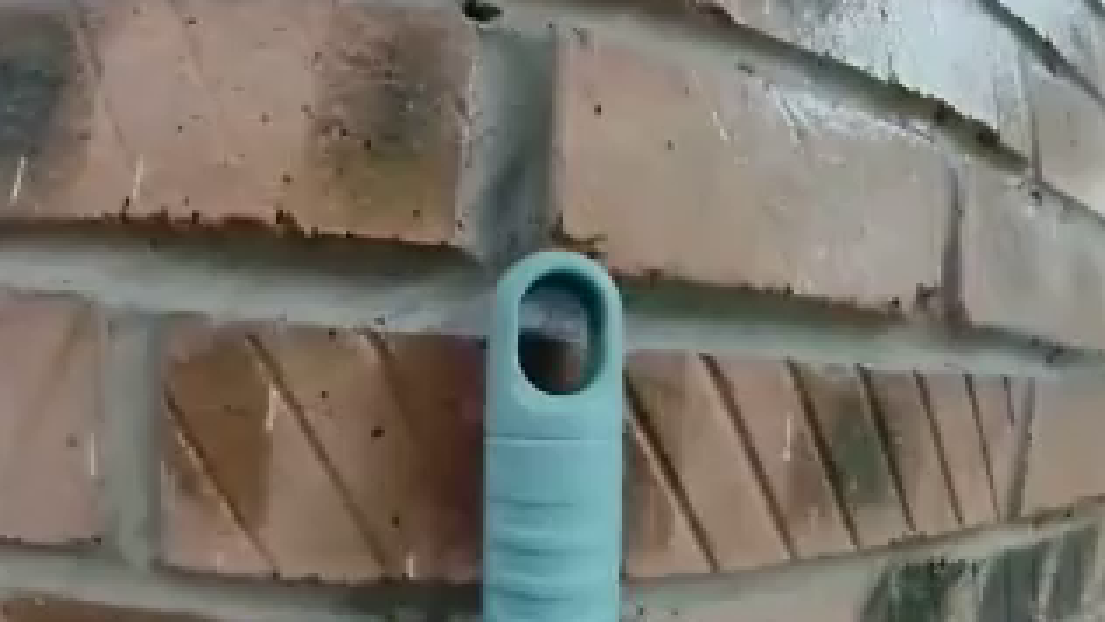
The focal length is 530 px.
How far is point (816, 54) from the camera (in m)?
0.113
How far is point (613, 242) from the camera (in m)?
0.103
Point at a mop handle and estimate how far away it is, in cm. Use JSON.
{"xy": [547, 449], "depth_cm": 9.1}
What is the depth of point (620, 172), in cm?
10.3
